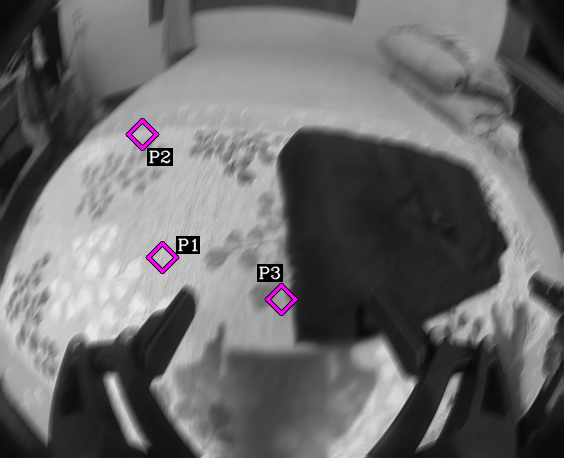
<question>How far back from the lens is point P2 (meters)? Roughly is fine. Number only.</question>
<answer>0.35</answer>
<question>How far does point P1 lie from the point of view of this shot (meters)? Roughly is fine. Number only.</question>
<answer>0.21</answer>
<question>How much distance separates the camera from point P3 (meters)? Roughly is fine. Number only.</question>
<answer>0.20</answer>
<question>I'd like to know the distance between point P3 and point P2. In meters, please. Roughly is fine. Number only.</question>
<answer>0.42</answer>
